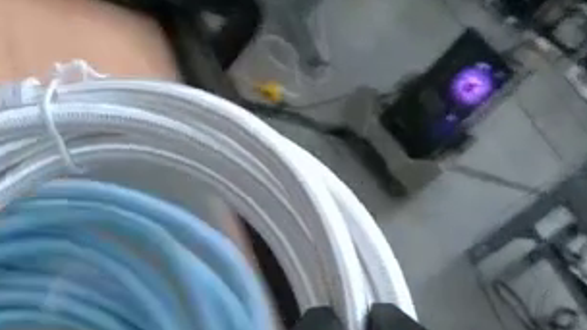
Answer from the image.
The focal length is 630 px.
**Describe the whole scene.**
Coiled cables, one bundle white and one blue, fill the left side of the view, with dark gripper tips at the bottom edge. Behind them is a blurry grey floor with a dark device that has a glowing purple light. Other dark and pale items sit around the edges of the picture.

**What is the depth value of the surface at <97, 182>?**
Approximately 16.5 centimeters.

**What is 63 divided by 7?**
9

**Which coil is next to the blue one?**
The white coil

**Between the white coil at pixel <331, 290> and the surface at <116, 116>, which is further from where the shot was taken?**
The surface at <116, 116>.

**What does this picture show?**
It shows coiled white and blue cables close to the camera, with a blurry grey floor and a dark device with a purple glow behind them.

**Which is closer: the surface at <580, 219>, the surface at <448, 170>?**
The surface at <580, 219>.

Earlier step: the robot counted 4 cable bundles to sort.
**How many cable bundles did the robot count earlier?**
4 cable bundles

